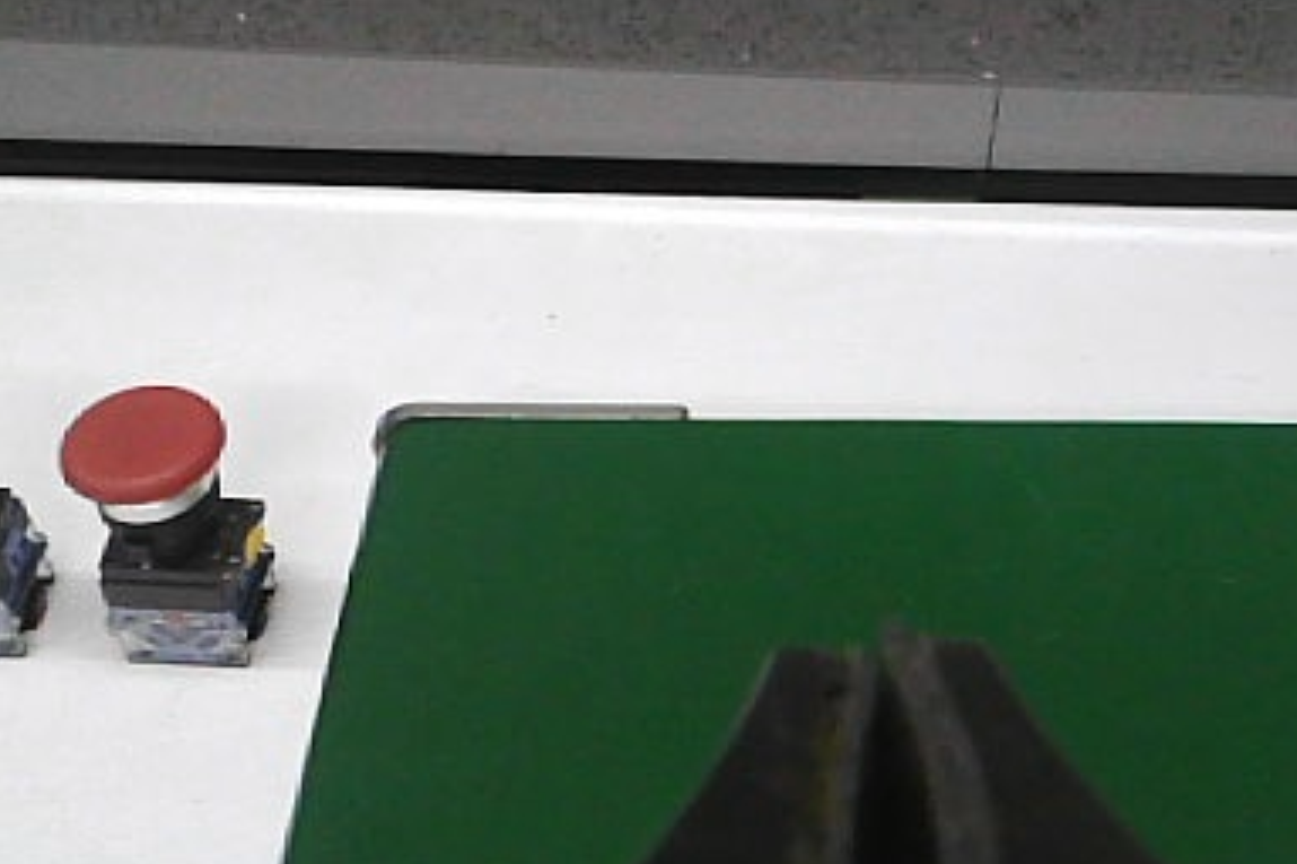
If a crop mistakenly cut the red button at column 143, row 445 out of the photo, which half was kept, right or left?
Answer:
Right.
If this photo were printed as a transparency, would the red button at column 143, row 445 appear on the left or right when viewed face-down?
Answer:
Right.
